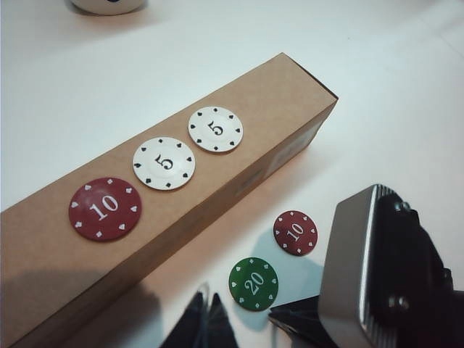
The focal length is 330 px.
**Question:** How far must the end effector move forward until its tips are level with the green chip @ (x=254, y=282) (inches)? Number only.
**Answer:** 4.6

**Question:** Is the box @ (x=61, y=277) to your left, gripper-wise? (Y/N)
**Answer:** Y

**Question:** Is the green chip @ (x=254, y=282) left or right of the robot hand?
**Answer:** right

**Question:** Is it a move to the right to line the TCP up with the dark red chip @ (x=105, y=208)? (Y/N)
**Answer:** N

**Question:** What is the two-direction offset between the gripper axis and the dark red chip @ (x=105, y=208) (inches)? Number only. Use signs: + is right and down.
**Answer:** (-2.6, 1.1)

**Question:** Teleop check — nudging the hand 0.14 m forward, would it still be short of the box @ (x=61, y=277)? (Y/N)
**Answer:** N

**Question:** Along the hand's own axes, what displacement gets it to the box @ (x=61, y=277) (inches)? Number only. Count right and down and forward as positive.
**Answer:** (-3.2, 1.9, 2.3)

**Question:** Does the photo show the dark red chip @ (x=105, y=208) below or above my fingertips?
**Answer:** above

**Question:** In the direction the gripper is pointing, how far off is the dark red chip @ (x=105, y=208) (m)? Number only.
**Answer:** 0.090

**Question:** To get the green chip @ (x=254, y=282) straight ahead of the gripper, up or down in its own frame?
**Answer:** down

